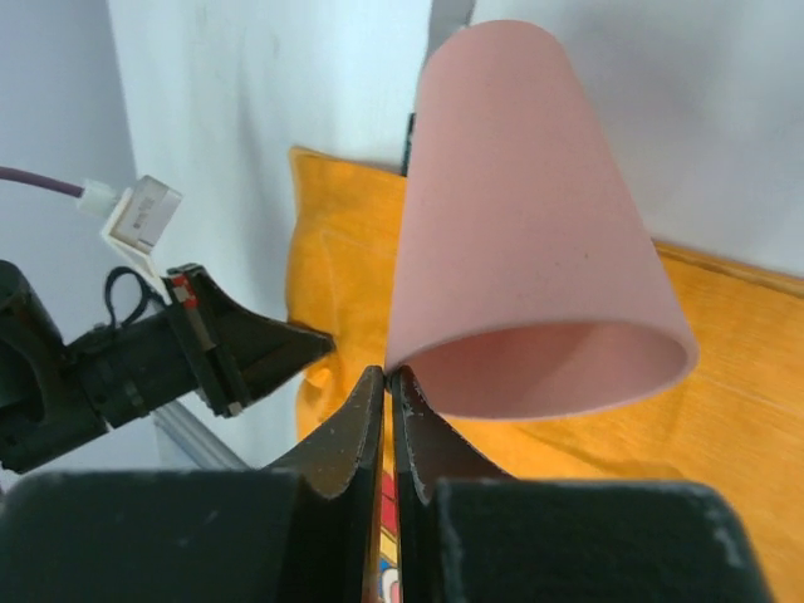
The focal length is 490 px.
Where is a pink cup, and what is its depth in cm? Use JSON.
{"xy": [534, 310], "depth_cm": 10.8}
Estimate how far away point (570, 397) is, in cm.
16.7
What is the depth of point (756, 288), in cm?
18.5
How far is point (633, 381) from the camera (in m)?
0.152
